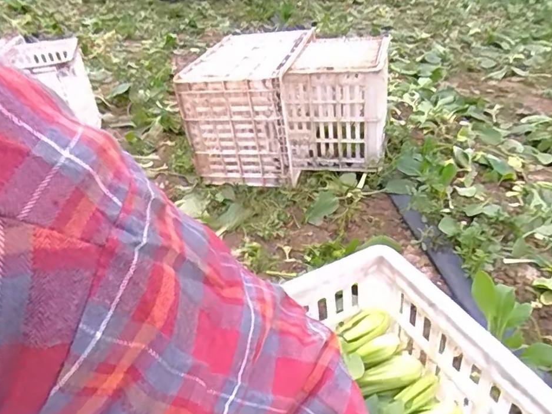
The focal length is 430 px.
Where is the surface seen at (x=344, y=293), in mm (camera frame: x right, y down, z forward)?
(91, 114, 561)

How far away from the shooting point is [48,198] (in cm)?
14.9

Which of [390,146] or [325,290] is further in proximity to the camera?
[390,146]

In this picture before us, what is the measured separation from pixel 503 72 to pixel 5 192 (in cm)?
226.8

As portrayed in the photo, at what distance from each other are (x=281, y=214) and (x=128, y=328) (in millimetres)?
985

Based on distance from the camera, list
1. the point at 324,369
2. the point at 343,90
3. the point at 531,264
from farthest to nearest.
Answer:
the point at 343,90
the point at 531,264
the point at 324,369

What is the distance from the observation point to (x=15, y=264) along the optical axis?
137 mm

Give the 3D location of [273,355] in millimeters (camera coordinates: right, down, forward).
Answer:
(-2, 99, 285)

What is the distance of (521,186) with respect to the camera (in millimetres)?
1145

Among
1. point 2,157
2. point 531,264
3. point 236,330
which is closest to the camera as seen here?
point 2,157

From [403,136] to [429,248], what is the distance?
1.670 feet

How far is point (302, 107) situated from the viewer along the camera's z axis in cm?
124.7

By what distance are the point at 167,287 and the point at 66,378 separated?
1.90 inches

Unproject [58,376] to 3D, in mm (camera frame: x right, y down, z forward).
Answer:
(-78, 61, 156)

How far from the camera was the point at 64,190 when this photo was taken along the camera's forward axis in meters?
0.152

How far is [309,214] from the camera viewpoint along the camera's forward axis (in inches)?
44.13

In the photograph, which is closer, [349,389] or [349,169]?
[349,389]

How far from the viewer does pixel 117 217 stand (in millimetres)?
169

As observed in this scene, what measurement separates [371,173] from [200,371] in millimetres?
1087

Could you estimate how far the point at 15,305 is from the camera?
14.0 cm

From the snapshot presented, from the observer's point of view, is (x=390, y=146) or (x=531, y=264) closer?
(x=531, y=264)

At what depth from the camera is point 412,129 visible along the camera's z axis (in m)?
1.501

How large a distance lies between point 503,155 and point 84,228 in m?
1.391
